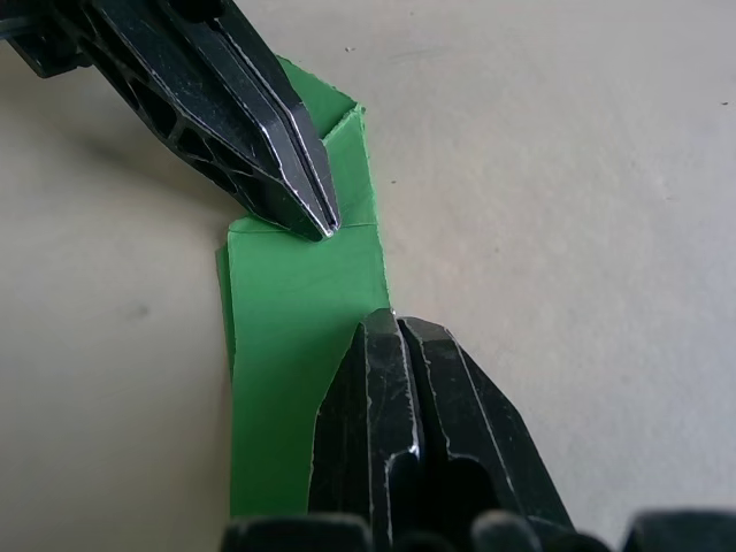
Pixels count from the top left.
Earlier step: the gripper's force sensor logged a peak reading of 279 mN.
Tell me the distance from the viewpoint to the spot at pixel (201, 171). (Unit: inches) Around 4.3 inches.
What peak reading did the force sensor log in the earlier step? The force sensor logged a peak reading of 279 mN.
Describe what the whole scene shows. A camera looks down at a plain, light-coloured surface with a green, folded card-like object lying on it. Two worn black gripper fingers, one from the upper left and one from the bottom, extend over the object. A few small dark specks are scattered on the surface.
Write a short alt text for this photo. Two black gripper fingers reach over a folded green piece of card on a pale surface.
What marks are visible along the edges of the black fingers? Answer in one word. Scratches
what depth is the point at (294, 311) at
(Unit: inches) About 4.1 inches.
